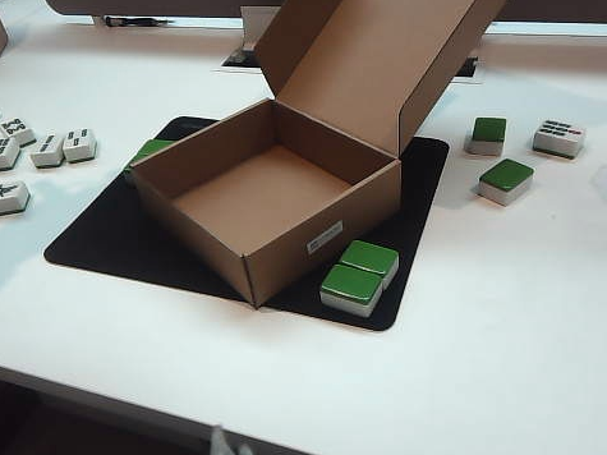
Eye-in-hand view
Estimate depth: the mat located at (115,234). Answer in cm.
60.1 cm
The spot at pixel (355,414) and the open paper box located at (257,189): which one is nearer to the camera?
the spot at pixel (355,414)
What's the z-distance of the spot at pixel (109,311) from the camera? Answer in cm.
52.0 cm
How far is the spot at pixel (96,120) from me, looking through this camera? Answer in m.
0.804 m
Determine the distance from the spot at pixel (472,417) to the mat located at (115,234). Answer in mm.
389 mm
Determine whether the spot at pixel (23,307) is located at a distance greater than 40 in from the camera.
no
